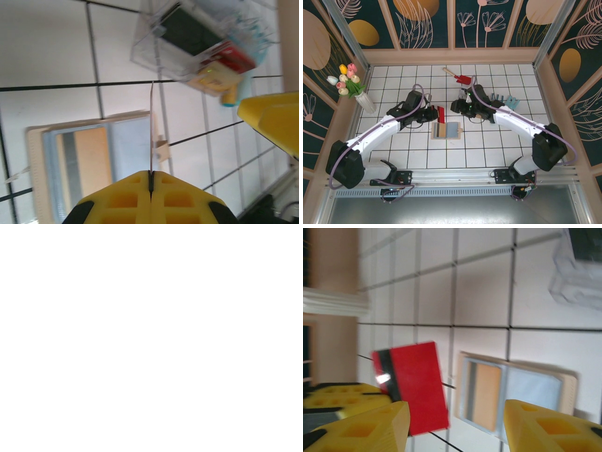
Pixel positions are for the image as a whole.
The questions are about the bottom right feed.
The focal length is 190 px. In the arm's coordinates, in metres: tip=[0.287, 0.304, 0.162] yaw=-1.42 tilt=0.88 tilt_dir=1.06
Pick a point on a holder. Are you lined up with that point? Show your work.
Holder: pixel (513, 391)
Going straight down, the gripper lands at: (550, 374)
Error right in the image ≈ -0.040 m
Error up in the image ≈ -0.021 m
Image right, in the arm's axes = (cos(yaw), sin(yaw)) = (cos(-1.42), sin(-1.42)) = (0.150, -0.989)
Image up, in the arm's axes = (-sin(yaw), cos(yaw)) = (0.989, 0.150)
Move = error right × image right + error up × image up = -0.040 × (0.150, -0.989) + (-0.021) × (0.989, 0.150) = (-0.027, 0.036) m
Target = tip + move = (0.287, 0.304) + (-0.027, 0.036) = (0.260, 0.340) m
Length of the move = √((-0.027)² + 0.036²) = 0.045 m
Lined up (within 0.02 m)? 0.045 ≥ 0.02, so no
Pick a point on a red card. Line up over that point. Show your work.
Red card: pixel (412, 386)
Going straight down, the gripper lands at: (550, 374)
Error right in the image ≈ -0.070 m
Error up in the image ≈ -0.001 m
Image right, in the arm's axes = (cos(yaw), sin(yaw)) = (cos(-1.42), sin(-1.42)) = (0.150, -0.989)
Image up, in the arm's axes = (-sin(yaw), cos(yaw)) = (0.989, 0.150)
Move = error right × image right + error up × image up = -0.070 × (0.150, -0.989) + (-0.001) × (0.989, 0.150) = (-0.011, 0.069) m
Target = tip + move = (0.287, 0.304) + (-0.011, 0.069) = (0.276, 0.373) m
Length of the move = √((-0.011)² + 0.069²) = 0.070 m
Lined up before the move (within 0.02 m)? 0.070 ≥ 0.02, so no
